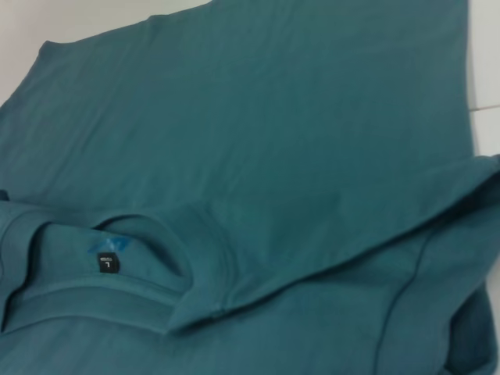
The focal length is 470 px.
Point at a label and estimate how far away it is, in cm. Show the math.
Position in the image: (105, 264)
Edges: (108, 251), (108, 273)
Span in pixels = 273 - 251 = 22 px
Actual span ≈ 1.6 cm
Depth = focal length · actual span / span in pixels = 470 · 1.6 / 22 = 34.2 cm
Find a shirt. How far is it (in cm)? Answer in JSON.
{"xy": [257, 116], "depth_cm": 39.4}
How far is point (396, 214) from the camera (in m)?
0.274
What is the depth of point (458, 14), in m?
0.386
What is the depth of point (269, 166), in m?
0.350
